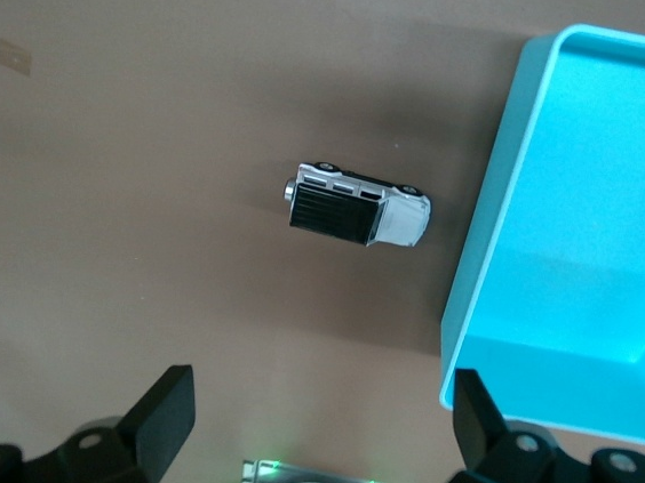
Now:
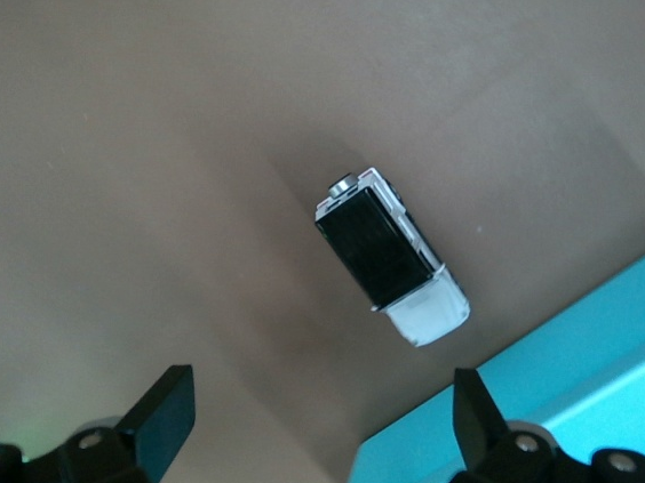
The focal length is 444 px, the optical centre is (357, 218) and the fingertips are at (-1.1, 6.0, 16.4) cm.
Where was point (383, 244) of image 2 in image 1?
[332, 208]
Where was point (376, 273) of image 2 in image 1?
[345, 226]
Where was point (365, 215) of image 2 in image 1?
[310, 200]
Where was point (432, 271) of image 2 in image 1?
[378, 199]
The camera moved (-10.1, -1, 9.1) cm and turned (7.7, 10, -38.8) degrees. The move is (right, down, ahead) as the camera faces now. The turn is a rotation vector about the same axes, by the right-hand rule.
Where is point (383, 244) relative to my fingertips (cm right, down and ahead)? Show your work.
Match in image 1: (332, 208)
Lens distortion: small
With the camera's turn undone = (332, 208) rotated by (-7.7, -10, 38.8) degrees = (251, 224)
Shift in x = 251 - 383 = -132 px
Pixels from centre = 251 - 357 = -106 px
Depth = (focal length × move right - pixels from centre × move ahead) / shift = (444 × (-10.1) - (-106) × 9.1) / (-132) = (-4484.4 - (-964.6)) / (-132) = -3519.8 / (-132) = 26.7 cm
Right of the camera = (x - centre x) × depth / focal length = (383 - 357) × 26.7 / 444 = 1.6 cm
Down from the camera = (y - centre y) × depth / focal length = (244 - 218) × 26.7 / 444 = 1.6 cm
Offset = (right, down, depth) - fingertips = (1.6, 1.6, 26.7) - (-1.1, 6.0, 16.4) = (2.7, -4.4, 10.3) cm
If I closed now, would that point be between the fingertips? no
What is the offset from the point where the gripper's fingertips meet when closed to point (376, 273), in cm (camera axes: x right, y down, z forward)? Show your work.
Match in image 1: (345, 226)
Lens distortion: small
With the camera's turn undone = (345, 226) rotated by (-7.7, -10, 38.8) degrees = (249, 247)
Shift in x = 249 - 376 = -127 px
Pixels from centre = 249 - 357 = -108 px
Depth = (focal length × move right - pixels from centre × move ahead) / shift = (444 × (-10.1) - (-108) × 9.1) / (-127) = (-4484.4 - (-982.8)) / (-127) = -3501.6 / (-127) = 27.6 cm
Right of the camera = (x - centre x) × depth / focal length = (376 - 357) × 27.6 / 444 = 1.2 cm
Down from the camera = (y - centre y) × depth / focal length = (273 - 218) × 27.6 / 444 = 3.4 cm
Offset = (right, down, depth) - fingertips = (1.2, 3.4, 27.6) - (-1.1, 6.0, 16.4) = (2.3, -2.6, 11.2) cm
If I closed now, would that point be between the fingertips? no
